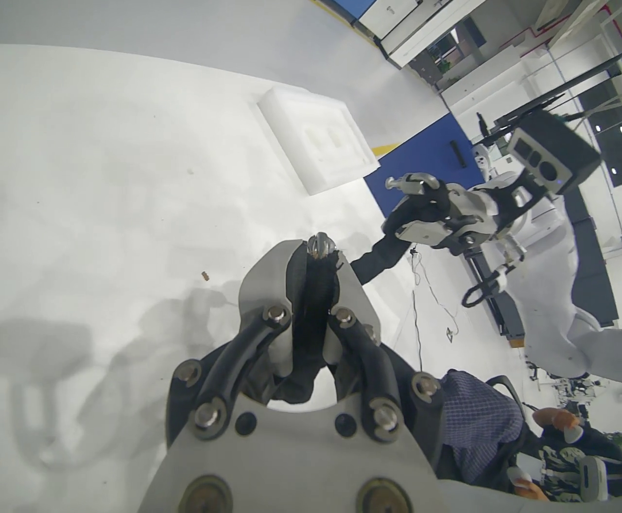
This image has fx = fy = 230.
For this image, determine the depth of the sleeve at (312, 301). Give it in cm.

Approximately 11.3 centimeters.

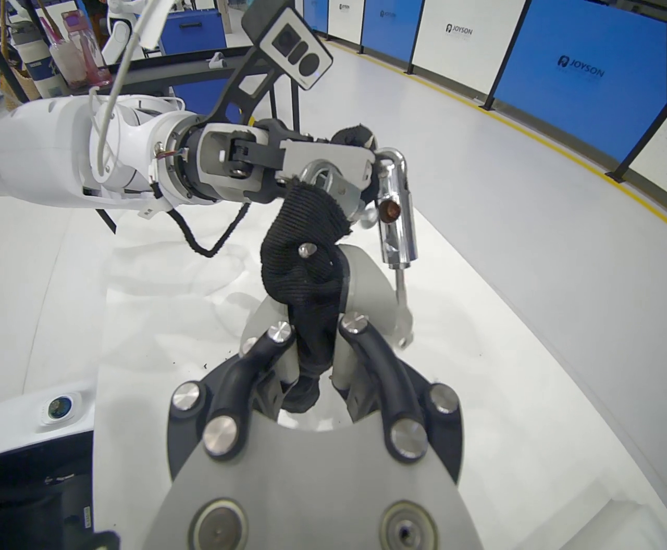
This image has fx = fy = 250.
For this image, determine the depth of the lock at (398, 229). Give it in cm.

Approximately 12.5 centimeters.

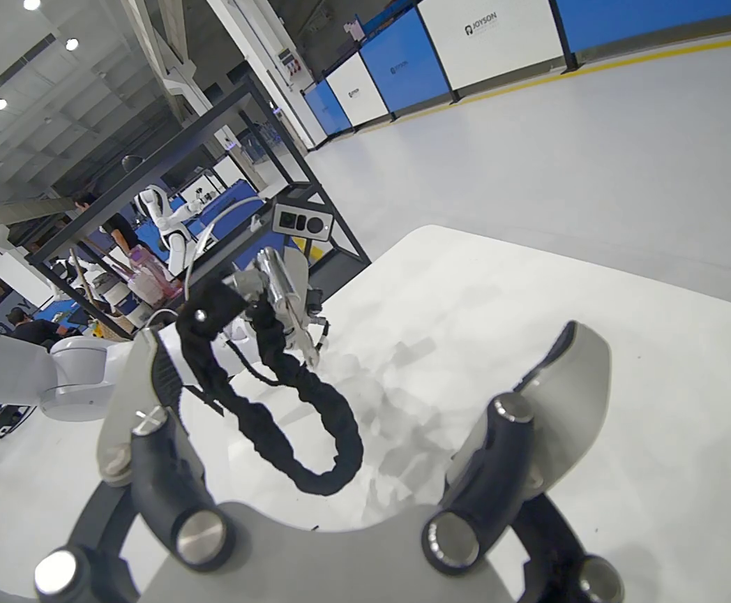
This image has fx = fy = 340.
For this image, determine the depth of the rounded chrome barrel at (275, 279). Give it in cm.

Approximately 22.1 centimeters.

